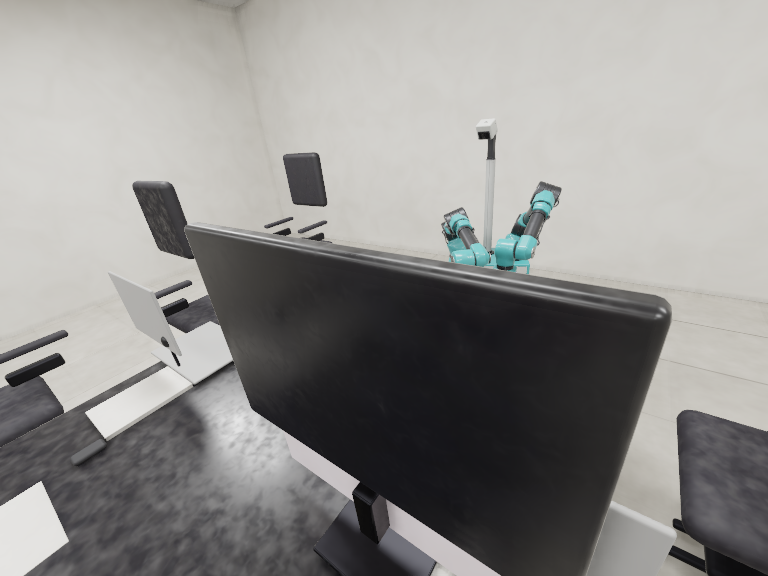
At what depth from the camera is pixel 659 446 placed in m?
1.745

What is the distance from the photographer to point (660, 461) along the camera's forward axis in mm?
1674

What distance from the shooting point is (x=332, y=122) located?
4.568 m

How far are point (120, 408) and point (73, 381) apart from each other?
2199 millimetres

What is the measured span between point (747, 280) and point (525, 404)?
3792 mm

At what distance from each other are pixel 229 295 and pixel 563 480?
0.584m

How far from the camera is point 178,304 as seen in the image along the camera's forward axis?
7.298 feet

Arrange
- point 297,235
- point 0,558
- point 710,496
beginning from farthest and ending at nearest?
1. point 297,235
2. point 710,496
3. point 0,558

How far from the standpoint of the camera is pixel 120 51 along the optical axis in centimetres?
383.7

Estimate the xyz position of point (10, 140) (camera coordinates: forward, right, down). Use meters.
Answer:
(3.300, -3.694, -1.459)

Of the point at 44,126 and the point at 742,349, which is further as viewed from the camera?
the point at 44,126

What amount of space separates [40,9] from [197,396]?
4609 millimetres

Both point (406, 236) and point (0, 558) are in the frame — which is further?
point (406, 236)

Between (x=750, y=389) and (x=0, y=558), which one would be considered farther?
(x=750, y=389)

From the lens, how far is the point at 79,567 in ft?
2.610

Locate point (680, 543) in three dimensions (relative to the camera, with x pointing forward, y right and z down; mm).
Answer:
(1364, 1212, 1044)

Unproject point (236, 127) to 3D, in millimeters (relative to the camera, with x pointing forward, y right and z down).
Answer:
(5074, -2243, -2441)

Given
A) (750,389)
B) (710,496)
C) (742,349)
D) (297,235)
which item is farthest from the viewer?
(297,235)

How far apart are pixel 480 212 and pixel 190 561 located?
3.790 m

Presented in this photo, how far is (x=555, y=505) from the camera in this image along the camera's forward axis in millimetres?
364

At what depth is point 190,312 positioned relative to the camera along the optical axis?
2375mm

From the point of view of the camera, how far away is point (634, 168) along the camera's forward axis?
290.5 cm

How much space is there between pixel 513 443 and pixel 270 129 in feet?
19.617
